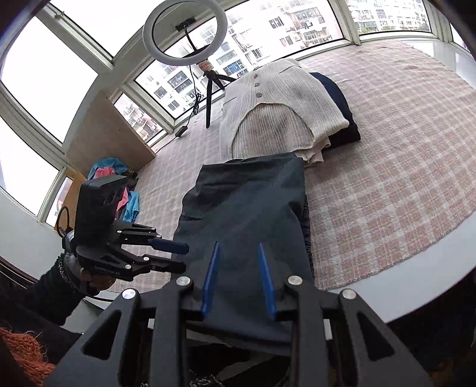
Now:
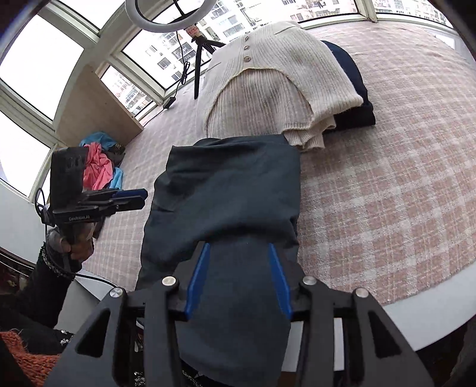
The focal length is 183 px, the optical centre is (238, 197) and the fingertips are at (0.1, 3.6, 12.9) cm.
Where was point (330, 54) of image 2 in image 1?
[322, 88]
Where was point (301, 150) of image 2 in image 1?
[306, 165]
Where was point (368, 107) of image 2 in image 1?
[353, 127]
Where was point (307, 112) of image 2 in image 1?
[309, 136]
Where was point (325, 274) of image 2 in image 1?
[336, 252]
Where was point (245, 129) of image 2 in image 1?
[262, 151]
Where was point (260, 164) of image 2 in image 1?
[276, 176]
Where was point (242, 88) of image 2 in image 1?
[257, 119]
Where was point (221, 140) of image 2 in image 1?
[245, 159]
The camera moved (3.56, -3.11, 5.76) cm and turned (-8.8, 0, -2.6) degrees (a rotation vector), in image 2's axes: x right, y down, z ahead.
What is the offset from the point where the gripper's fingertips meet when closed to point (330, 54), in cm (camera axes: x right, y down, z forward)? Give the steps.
In image 1: (322, 88)
Lens distortion: too large to triangulate
Depth ≈ 15.0 cm
Right of the camera ≈ 11.2 cm
Down from the camera ≈ -17.5 cm
Offset = (right, down, depth) - fingertips = (11.2, -17.5, 15.0) - (0.1, 3.6, 12.9) = (11.1, -21.1, 2.1) cm
If I closed now, would that point be between the fingertips? no
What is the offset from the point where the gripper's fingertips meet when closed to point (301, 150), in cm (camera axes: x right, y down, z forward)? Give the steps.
In image 1: (306, 165)
Lens distortion: too large to triangulate
Depth ≈ 18.9 cm
Right of the camera ≈ 6.9 cm
Down from the camera ≈ -5.2 cm
Offset = (right, down, depth) - fingertips = (6.9, -5.2, 18.9) - (0.1, 3.6, 12.9) = (6.8, -8.8, 6.0) cm
If I closed now, would that point be between the fingertips? no
